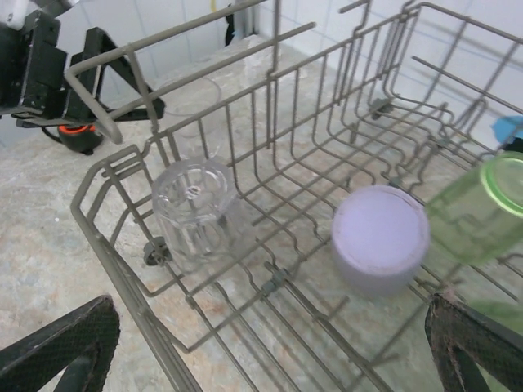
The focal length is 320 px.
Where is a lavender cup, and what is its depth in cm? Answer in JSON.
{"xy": [380, 238], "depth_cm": 20.7}
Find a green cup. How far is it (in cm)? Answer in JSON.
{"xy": [480, 206], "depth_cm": 27.4}
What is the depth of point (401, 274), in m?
0.203
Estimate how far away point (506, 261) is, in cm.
35.0
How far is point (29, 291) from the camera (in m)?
0.337
